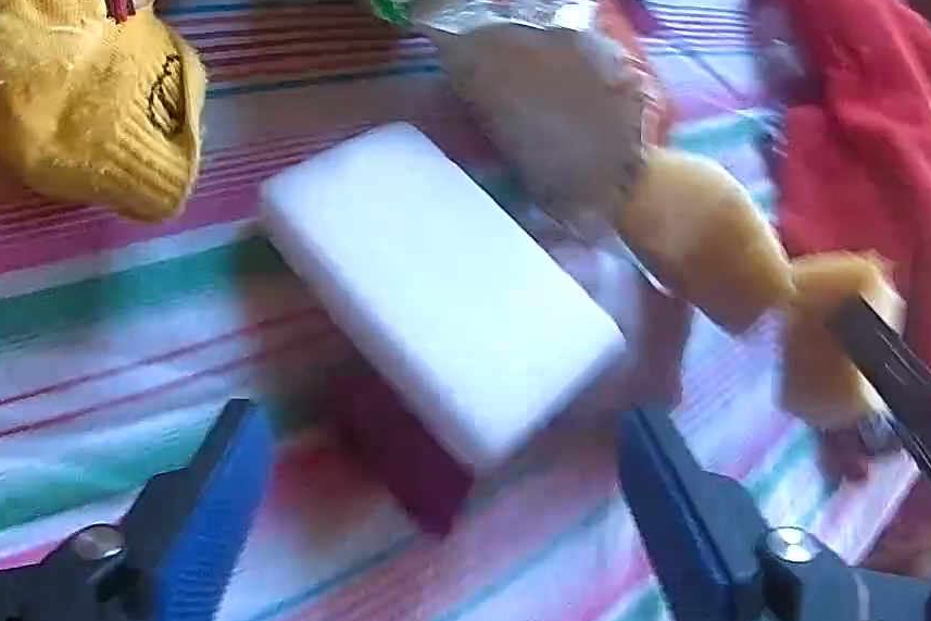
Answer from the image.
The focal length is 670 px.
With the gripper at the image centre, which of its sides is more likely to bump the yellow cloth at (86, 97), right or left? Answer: Left.
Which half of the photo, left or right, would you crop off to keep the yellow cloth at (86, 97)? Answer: Right.
